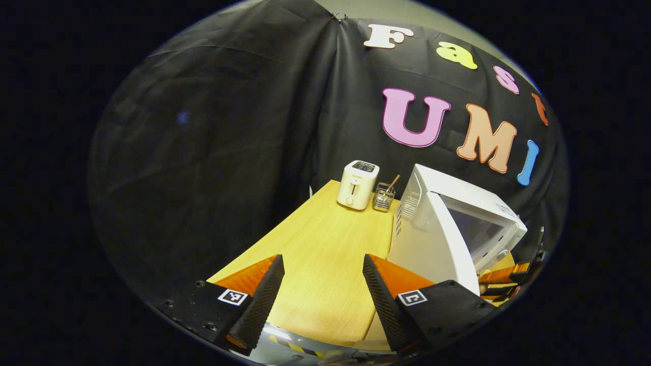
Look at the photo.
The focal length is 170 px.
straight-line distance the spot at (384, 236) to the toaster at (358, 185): 8.8 inches.
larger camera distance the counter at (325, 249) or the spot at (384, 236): The spot at (384, 236).
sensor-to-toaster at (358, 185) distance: 22.7 inches.
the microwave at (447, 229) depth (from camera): 7.0 inches.
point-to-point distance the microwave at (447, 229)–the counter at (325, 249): 11.9 inches.
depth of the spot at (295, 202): 34.7 inches.
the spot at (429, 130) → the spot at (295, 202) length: 31.7 inches.
